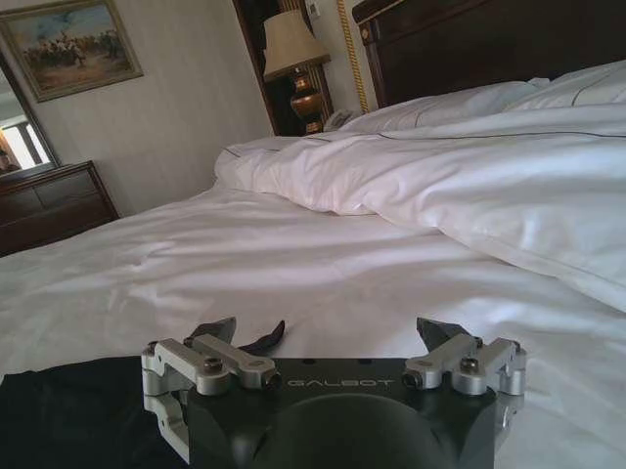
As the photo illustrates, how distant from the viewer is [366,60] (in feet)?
6.89

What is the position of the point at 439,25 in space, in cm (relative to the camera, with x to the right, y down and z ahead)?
(53.9, -87.7, 157.1)

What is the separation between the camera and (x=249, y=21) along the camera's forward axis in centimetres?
327.5

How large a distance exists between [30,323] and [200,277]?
1.068 ft

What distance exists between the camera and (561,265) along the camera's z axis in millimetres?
338

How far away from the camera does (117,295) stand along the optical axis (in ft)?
2.16

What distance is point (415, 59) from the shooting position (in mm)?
1751

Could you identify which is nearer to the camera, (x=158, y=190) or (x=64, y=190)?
(x=64, y=190)

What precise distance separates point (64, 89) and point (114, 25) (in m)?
0.64

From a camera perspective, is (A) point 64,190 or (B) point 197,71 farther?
(B) point 197,71

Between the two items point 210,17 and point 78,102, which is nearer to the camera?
point 78,102

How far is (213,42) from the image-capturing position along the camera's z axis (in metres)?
3.31

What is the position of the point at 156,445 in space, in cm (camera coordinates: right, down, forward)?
(-11.7, 16.0, 29.2)

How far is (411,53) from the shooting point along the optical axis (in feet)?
5.78

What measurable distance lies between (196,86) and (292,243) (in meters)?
3.12

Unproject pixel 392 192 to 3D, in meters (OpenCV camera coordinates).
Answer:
(0.120, -0.064, 0.553)

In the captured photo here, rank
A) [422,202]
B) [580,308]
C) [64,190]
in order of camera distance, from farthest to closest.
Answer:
[64,190], [422,202], [580,308]

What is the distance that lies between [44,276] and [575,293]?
1075 mm

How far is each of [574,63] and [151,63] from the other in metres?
3.01

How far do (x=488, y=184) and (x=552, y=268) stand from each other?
0.428ft

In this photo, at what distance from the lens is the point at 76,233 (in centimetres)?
269.5

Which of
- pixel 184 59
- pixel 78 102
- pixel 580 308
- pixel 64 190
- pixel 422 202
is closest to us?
pixel 580 308

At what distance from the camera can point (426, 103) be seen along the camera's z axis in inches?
60.93
